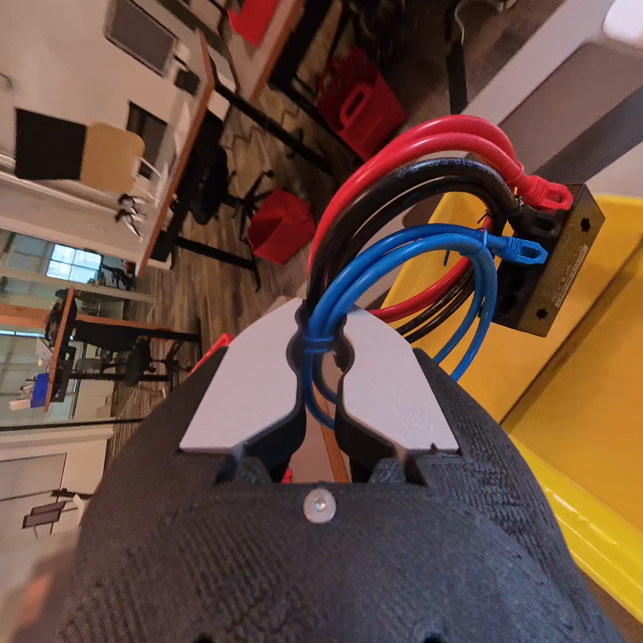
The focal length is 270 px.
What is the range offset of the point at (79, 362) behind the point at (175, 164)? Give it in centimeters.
approx. 209.9 centimetres
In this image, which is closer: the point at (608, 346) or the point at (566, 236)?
the point at (566, 236)
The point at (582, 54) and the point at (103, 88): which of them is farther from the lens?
the point at (103, 88)
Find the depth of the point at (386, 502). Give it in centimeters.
approx. 5.0 centimetres
